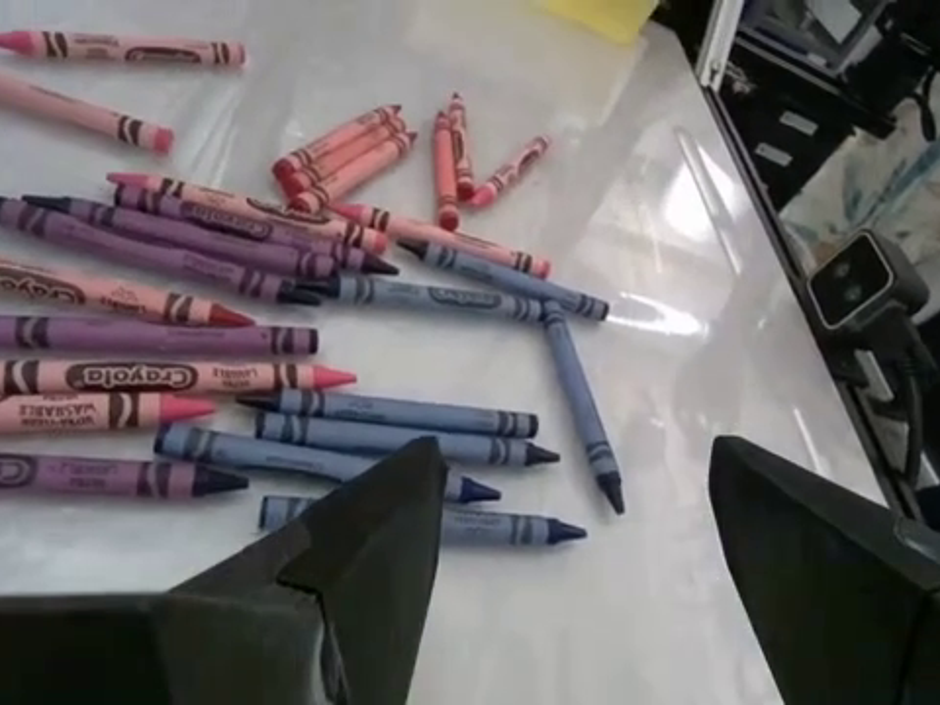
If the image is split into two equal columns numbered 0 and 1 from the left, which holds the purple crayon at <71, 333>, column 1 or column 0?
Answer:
column 0
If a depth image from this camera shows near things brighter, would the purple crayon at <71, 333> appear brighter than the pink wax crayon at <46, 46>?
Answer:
yes
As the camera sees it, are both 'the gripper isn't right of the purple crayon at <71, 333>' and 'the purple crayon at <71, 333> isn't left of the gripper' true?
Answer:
no
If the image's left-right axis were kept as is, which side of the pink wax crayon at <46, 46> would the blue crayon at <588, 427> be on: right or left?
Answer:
right
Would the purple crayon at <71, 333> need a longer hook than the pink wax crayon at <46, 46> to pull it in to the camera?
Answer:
no
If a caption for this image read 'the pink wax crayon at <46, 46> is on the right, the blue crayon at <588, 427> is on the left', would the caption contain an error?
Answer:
yes
